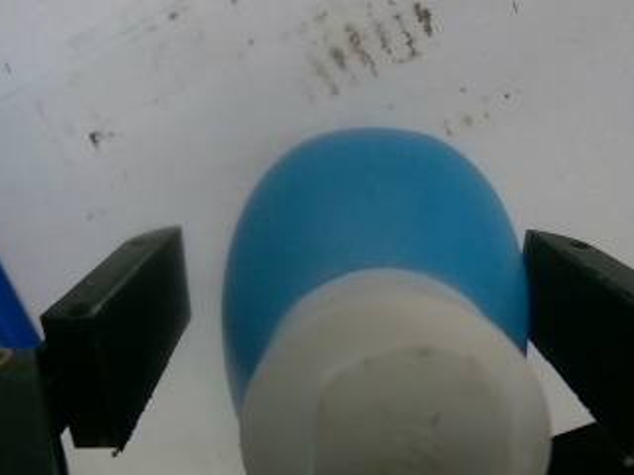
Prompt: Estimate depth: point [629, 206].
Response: approx. 22.2 centimetres

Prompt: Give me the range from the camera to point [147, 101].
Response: approx. 22.3 centimetres

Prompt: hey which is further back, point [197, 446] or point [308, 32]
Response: point [197, 446]

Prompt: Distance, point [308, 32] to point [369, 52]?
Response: approx. 3.2 centimetres

